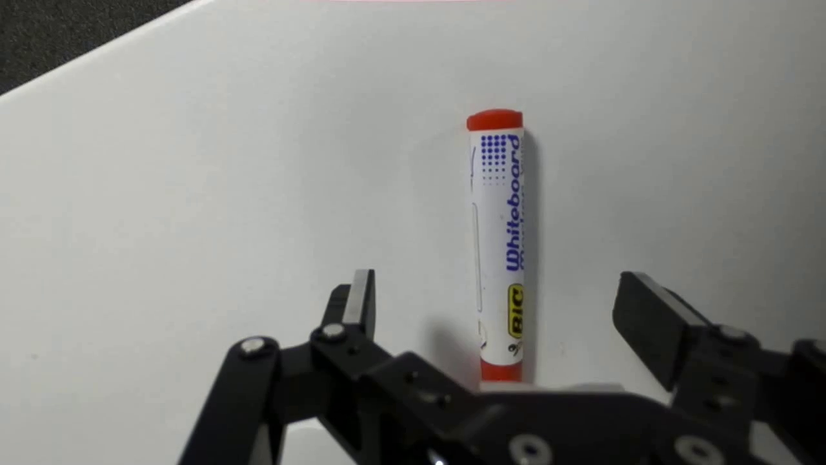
**For a 4 centimetres opening, is the BIC whiteboard marker narrow enough?**
Yes

**Before I go further, how long is the BIC whiteboard marker? Say it as you would aloud.**
Eleven centimetres

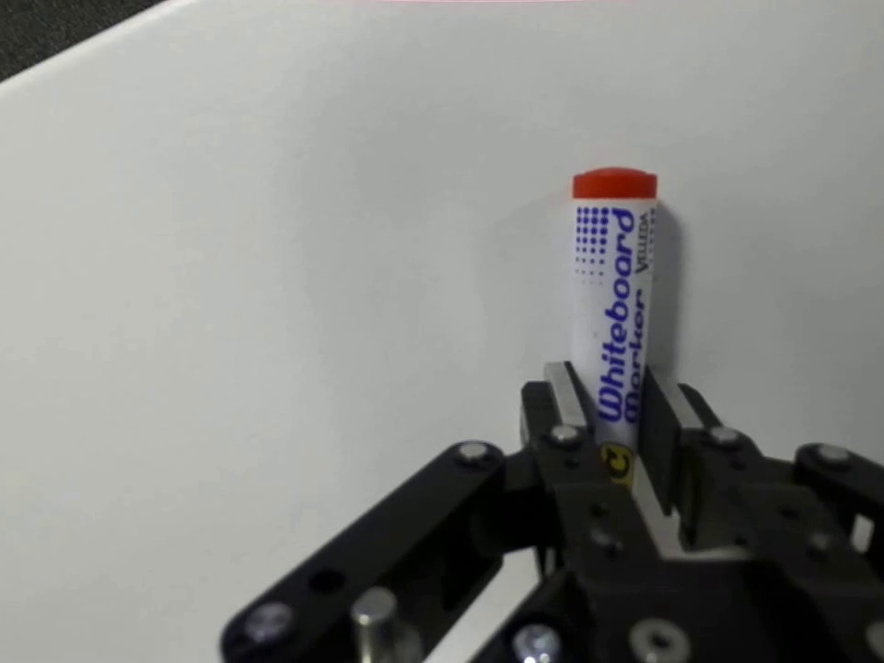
**Before I go further, how long is the marker? Say it as you would aloud.**
Six centimetres

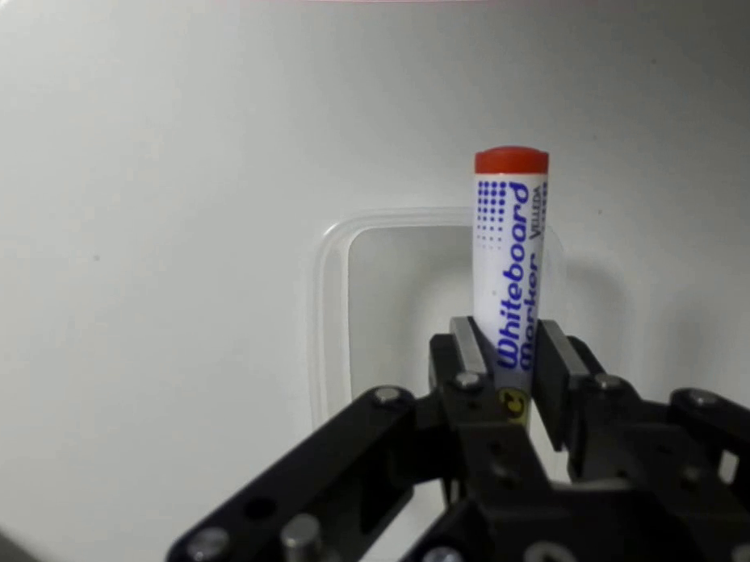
**Before I go further, how long is the white whiteboard marker? Say it as you would aloud.**
Seven centimetres

